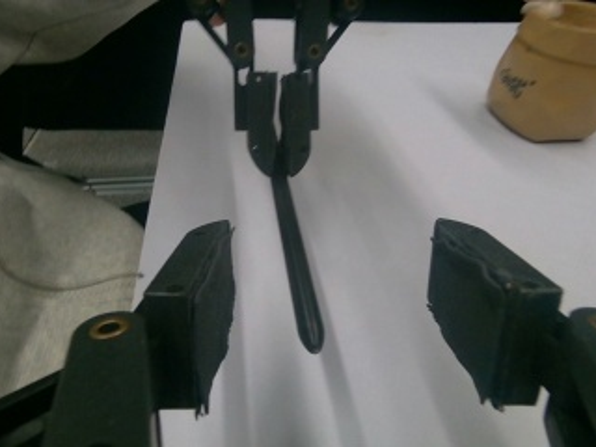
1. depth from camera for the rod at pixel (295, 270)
approx. 13.0 centimeters
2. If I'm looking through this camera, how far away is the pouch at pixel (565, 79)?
approx. 26.3 centimeters
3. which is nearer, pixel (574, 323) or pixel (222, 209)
pixel (574, 323)
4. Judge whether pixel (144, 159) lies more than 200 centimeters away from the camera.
no
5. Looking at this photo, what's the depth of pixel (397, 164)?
approx. 26.2 centimeters
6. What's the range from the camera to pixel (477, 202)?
approx. 23.5 centimeters
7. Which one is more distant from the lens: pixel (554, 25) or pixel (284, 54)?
pixel (284, 54)
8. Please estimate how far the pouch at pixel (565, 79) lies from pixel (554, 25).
approx. 3.5 centimeters
